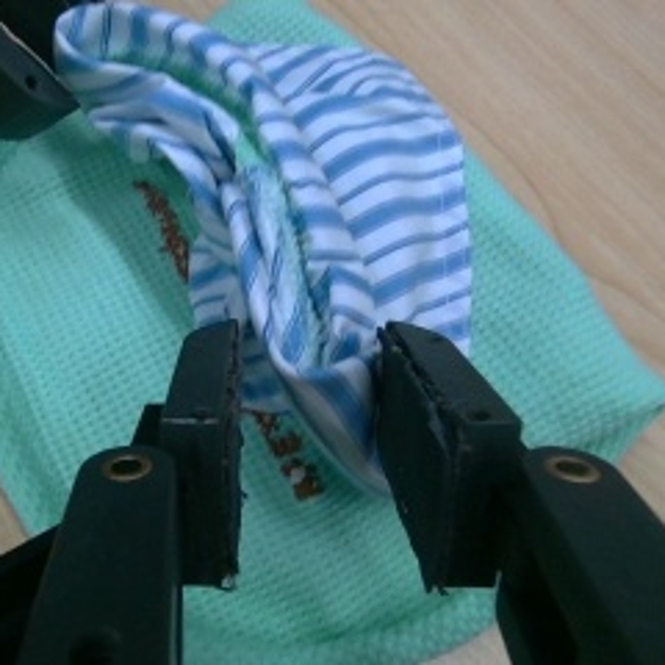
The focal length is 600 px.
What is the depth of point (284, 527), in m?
0.134
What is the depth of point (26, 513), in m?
0.131
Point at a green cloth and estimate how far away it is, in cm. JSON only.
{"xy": [54, 292], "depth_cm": 15.5}
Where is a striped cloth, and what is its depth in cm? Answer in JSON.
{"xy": [306, 139], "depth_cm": 13.9}
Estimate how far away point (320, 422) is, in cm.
10.4
